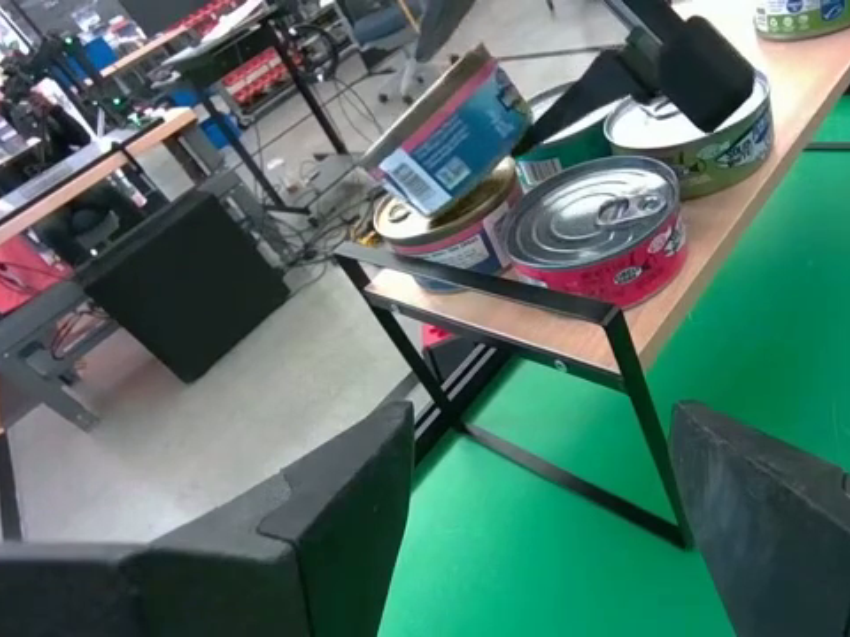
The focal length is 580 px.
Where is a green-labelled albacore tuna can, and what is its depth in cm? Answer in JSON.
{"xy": [712, 160], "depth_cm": 27.9}
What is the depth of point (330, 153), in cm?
349.2
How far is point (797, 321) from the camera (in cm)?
39.8
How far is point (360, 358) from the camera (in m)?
2.041
